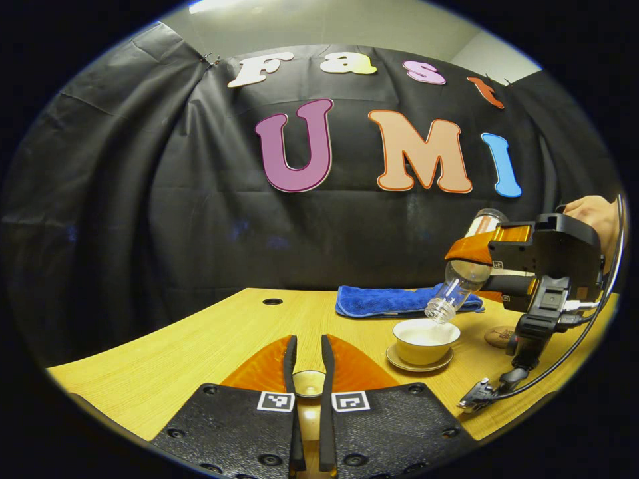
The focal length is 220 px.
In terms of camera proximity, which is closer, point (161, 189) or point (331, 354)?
point (331, 354)

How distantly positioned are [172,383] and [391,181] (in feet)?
2.271

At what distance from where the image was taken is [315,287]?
658mm

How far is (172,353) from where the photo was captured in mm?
211

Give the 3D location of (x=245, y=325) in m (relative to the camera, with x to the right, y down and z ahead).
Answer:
(-0.142, 0.189, 0.362)

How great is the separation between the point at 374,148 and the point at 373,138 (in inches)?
1.74

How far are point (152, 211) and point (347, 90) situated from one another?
2.599 ft

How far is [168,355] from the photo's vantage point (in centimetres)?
20.3

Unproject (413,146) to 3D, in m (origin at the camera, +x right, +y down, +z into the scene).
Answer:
(0.298, -0.334, 0.565)

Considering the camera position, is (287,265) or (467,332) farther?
(287,265)

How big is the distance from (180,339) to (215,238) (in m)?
0.431

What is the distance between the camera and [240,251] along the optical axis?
655 millimetres

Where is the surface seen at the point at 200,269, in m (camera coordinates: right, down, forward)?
(-0.376, 0.105, 0.591)

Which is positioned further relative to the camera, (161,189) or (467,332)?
(161,189)

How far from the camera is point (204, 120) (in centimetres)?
57.7

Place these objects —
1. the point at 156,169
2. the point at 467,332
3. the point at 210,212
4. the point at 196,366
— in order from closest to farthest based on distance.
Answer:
1. the point at 196,366
2. the point at 467,332
3. the point at 156,169
4. the point at 210,212

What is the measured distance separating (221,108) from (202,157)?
271 millimetres

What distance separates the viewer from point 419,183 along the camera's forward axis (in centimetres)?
58.3

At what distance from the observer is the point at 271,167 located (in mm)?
630

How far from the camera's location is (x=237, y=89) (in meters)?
0.627

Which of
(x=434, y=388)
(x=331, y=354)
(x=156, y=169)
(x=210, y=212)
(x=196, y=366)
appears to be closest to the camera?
(x=331, y=354)

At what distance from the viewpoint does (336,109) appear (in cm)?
59.6

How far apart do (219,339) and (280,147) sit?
602 millimetres
